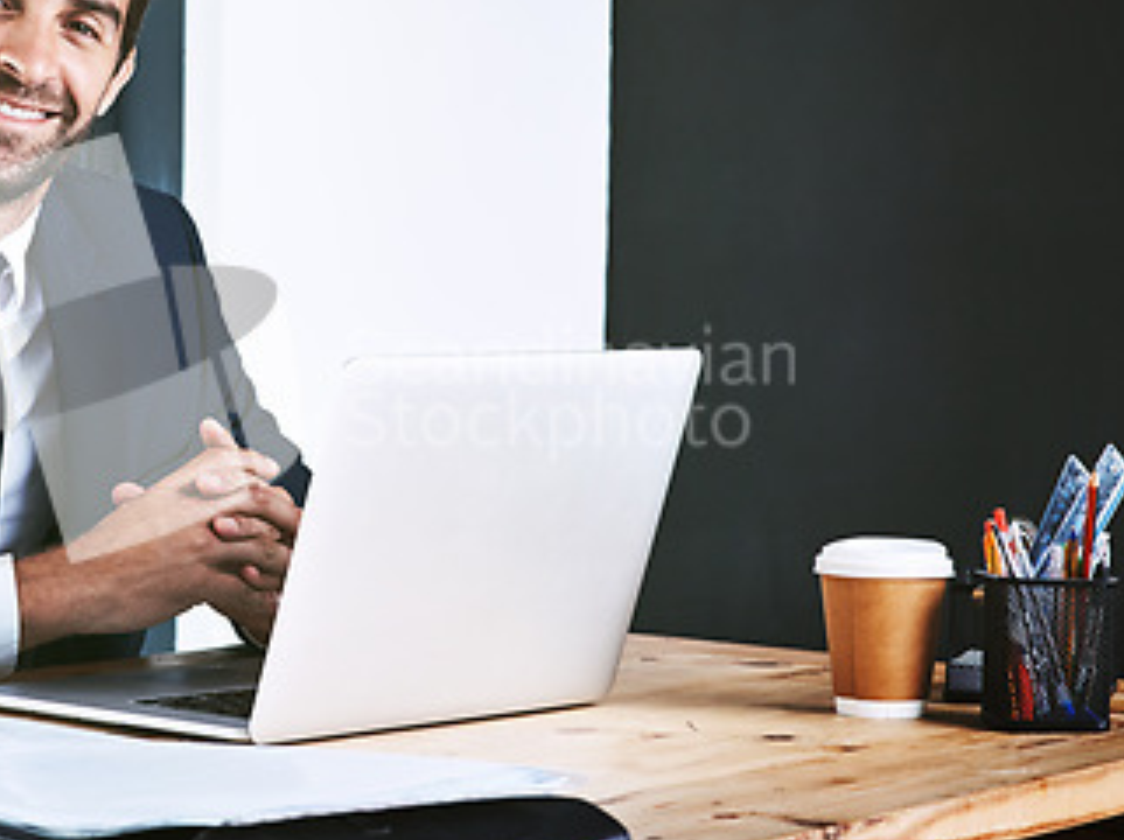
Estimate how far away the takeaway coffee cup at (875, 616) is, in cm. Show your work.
Opposite edges: (884, 536), (884, 719)
Physical size across the line of sight ~ 14.1 cm
Size in pixels = 719 - 536 = 183 px
Focal length ~ 2120 px
Distance = focal length * physical size / size in pixels = 2120 * 14.1 / 183 = 163.3 cm
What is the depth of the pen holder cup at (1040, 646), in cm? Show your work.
Opposite edges: (1048, 580), (1048, 731)
Physical size across the line of sight ~ 11.2 cm
Size in pixels = 731 - 580 = 151 px
Distance = focal length * physical size / size in pixels = 2120 * 11.2 / 151 = 157.2 cm
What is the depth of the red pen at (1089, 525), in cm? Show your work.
Opposite edges: (1093, 474), (1088, 576)
Physical size across the line of sight ~ 7.7 cm
Size in pixels = sqrt((1093 - 1088)**2 + (576 - 474)**2) = 102 px
Distance = focal length * physical size / size in pixels = 2120 * 7.7 / 102 = 160.0 cm
